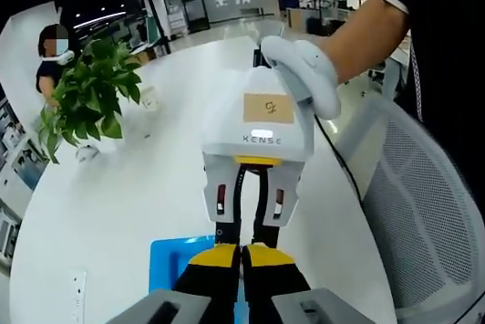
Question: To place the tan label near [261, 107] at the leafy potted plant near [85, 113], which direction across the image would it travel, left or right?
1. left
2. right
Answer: 1. left

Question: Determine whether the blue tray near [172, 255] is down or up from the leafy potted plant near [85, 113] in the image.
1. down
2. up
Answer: 1. down

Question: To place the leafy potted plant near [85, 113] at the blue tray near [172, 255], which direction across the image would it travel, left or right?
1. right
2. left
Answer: 1. right

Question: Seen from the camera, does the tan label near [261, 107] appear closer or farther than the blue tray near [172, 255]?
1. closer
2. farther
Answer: 1. closer

